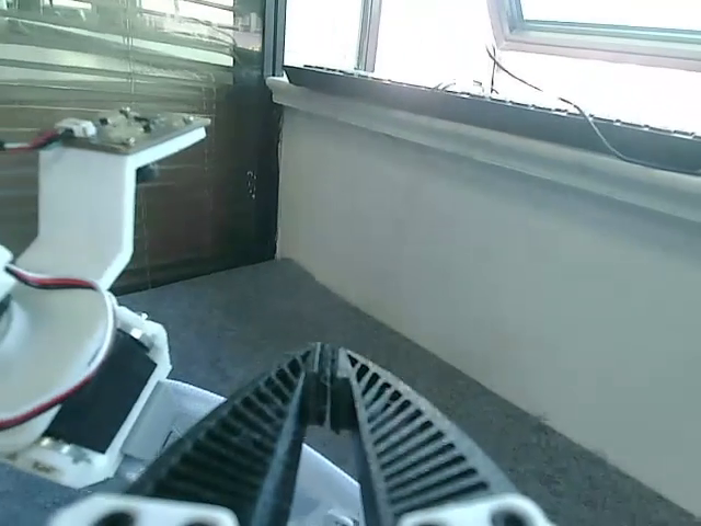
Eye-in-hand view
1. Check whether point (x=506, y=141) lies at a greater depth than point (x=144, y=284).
No.
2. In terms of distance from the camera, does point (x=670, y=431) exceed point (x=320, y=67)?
No.
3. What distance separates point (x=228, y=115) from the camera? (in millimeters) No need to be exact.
708 millimetres.
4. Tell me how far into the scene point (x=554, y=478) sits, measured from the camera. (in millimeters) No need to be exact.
444 millimetres.
